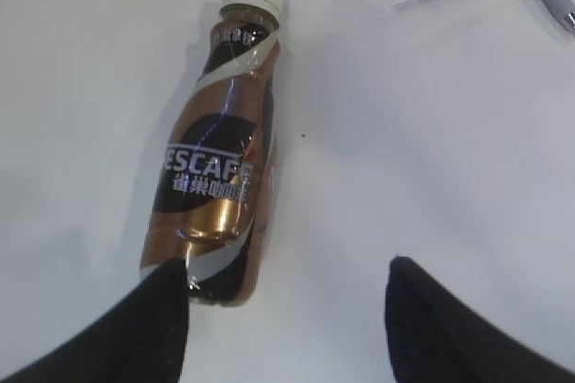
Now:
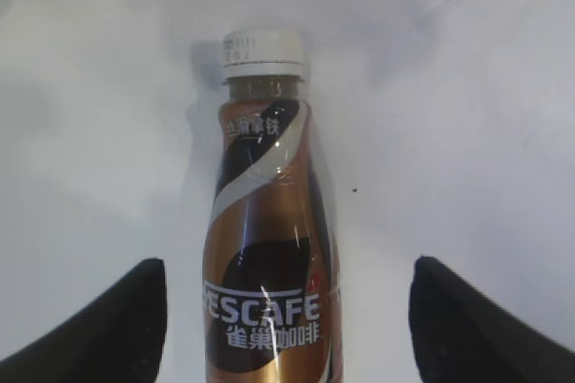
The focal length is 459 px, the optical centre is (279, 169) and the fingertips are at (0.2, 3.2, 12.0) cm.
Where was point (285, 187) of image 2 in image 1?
[248, 83]
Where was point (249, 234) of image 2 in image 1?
[212, 106]
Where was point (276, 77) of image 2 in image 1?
[260, 11]
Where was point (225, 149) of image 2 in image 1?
[209, 55]
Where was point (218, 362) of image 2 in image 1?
[161, 208]
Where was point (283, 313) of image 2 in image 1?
[222, 169]
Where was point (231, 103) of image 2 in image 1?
[223, 22]
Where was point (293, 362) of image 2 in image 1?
[220, 211]
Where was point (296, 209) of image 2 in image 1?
[252, 100]
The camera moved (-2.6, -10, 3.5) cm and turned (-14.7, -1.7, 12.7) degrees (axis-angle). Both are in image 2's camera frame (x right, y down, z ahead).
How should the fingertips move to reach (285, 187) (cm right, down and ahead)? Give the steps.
Match in image 1: (248, 83)
Lens distortion: small
Corrected for the turn = (248, 83) rotated by (14.7, 1.7, -12.7) degrees = (226, -38)
Shift in y = -38 − 187 = -225 px
Pixels from centre = -38 − 169 = -207 px
Depth = (focal length × move down − pixels from centre × move ahead) ÷ shift = (459 × (-10) − (-207) × 3.5) ÷ (-225) = (-4590 − (-724.5)) ÷ (-225) = -3865.5 ÷ (-225) = 17.2 cm
Right of the camera = (x − centre x) × depth ÷ focal length = (285 − 279) × 17.2 ÷ 459 = 0.2 cm
Down from the camera = (y − centre y) × depth ÷ focal length = (187 − 169) × 17.2 ÷ 459 = 0.7 cm
From the fingertips = (right, down, depth) − fingertips = (0.2, 0.7, 17.2) − (0.2, 3.2, 12.0) = (0.0, -2.5, 5.2) cm
Between the fingers? no
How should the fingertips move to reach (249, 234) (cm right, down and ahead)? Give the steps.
Match in image 1: (212, 106)
Lens distortion: small
Corrected for the turn = (212, 106) rotated by (14.7, 1.7, -12.7) degrees = (195, -3)
Shift in y = -3 − 234 = -237 px
Pixels from centre = -3 − 169 = -172 px
Depth = (focal length × move down − pixels from centre × move ahead) ÷ shift = (459 × (-10) − (-172) × 3.5) ÷ (-237) = (-4590 − (-602)) ÷ (-237) = -3988 ÷ (-237) = 16.8 cm
Right of the camera = (x − centre x) × depth ÷ focal length = (249 − 279) × 16.8 ÷ 459 = -1.1 cm
Down from the camera = (y − centre y) × depth ÷ focal length = (234 − 169) × 16.8 ÷ 459 = 2.4 cm
From the fingertips = (right, down, depth) − fingertips = (-1.1, 2.4, 16.8) − (0.2, 3.2, 12.0) = (-1.3, -0.8, 4.8) cm
Between the fingers? no
